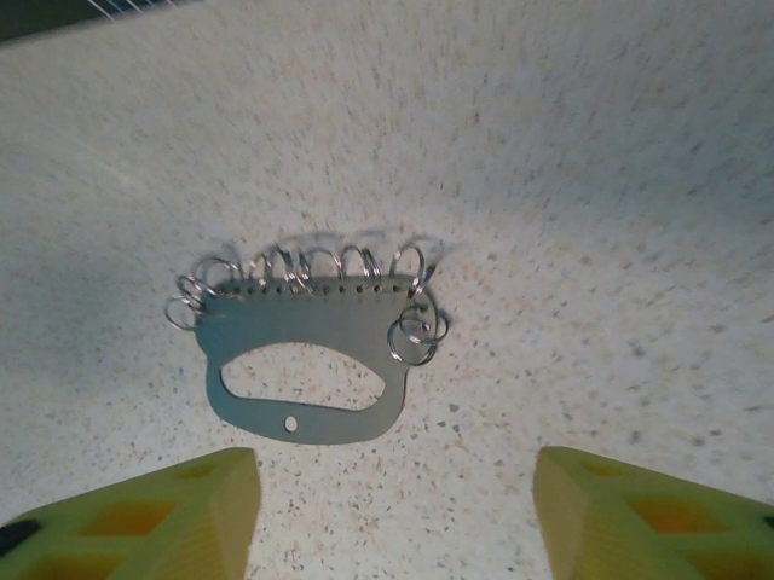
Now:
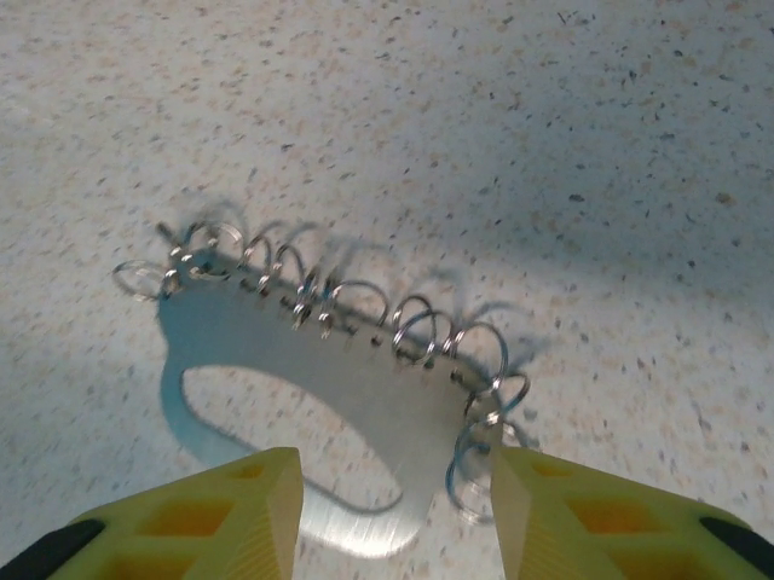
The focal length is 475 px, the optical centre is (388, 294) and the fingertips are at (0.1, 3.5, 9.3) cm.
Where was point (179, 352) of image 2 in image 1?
[215, 355]
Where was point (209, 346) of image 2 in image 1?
[234, 342]
